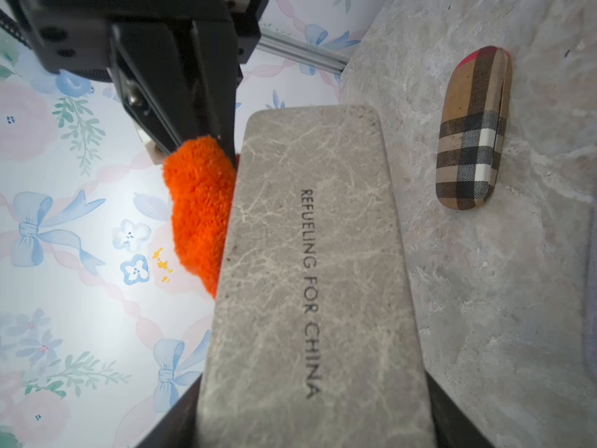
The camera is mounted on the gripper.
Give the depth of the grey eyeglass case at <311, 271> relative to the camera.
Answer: Maybe 3.4 in.
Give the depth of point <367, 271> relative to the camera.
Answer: It's about 3.3 in away.
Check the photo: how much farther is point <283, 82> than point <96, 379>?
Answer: About 7.9 in further away.
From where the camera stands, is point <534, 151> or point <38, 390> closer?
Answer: It's point <534, 151>.
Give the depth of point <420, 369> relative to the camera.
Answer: Depth: 2.8 in.
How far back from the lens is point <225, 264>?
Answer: It's roughly 3.6 in from the lens.
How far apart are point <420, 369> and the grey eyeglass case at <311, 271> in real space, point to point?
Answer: My estimate is 1.7 in.
